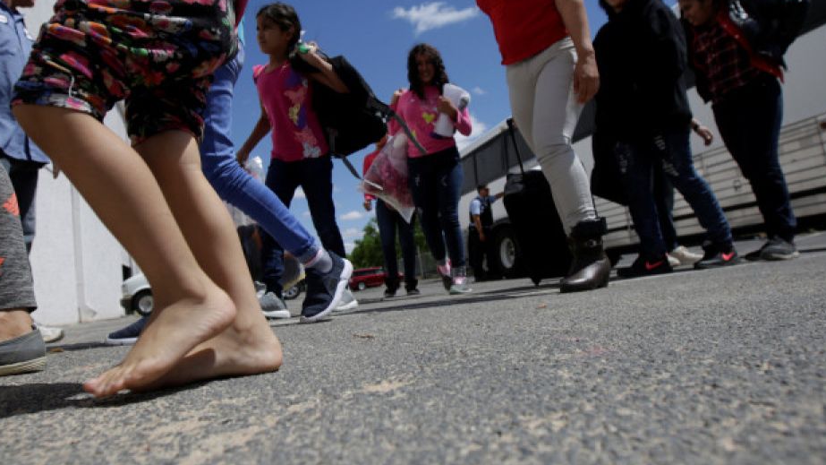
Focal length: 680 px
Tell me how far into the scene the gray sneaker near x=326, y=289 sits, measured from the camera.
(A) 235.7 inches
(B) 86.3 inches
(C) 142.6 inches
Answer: B
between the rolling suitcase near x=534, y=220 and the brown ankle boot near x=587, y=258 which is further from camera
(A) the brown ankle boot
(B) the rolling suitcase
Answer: B
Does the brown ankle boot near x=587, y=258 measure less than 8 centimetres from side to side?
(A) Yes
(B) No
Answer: B
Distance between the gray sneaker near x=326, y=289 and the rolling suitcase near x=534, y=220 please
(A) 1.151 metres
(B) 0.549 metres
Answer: A
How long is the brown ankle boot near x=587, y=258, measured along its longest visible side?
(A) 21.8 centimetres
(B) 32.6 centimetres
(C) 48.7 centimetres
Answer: A
